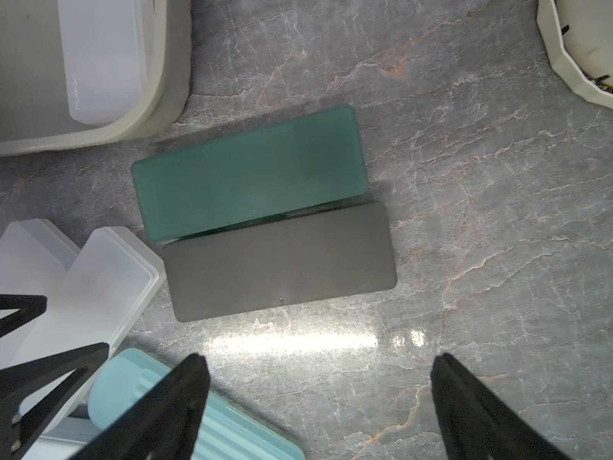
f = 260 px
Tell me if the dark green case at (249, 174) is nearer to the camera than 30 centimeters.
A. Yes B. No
A
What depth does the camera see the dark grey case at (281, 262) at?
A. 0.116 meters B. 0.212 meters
B
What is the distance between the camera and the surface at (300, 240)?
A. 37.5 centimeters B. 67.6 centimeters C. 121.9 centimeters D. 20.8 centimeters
D
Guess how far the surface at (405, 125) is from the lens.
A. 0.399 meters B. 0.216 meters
B
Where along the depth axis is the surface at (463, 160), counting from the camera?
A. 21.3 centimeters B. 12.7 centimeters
A
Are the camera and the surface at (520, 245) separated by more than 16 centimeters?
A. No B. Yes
B
